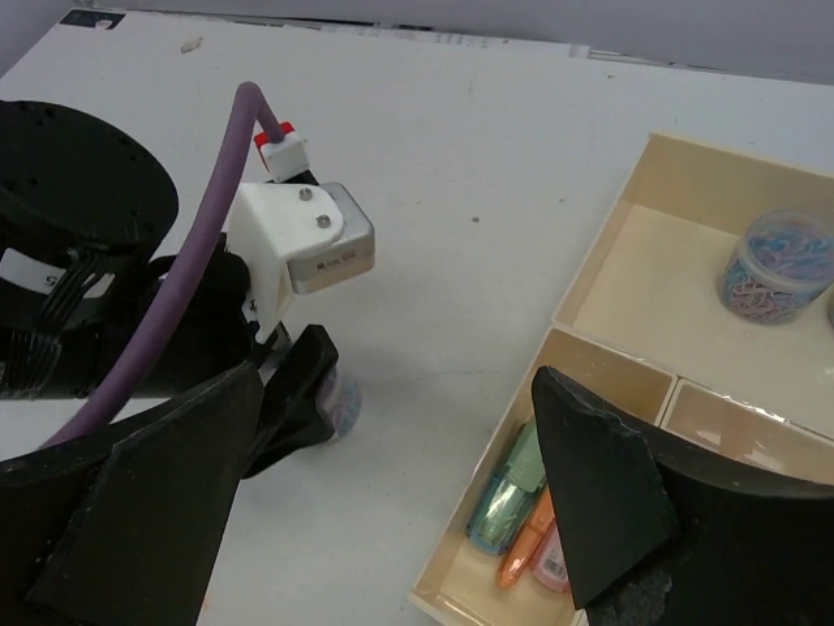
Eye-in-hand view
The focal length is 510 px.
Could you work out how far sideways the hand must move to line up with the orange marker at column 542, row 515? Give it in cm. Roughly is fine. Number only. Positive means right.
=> 8
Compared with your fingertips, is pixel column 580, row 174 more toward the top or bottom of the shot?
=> Top
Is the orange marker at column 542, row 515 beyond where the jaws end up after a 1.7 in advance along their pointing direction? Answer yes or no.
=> No
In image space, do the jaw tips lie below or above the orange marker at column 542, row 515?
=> Above
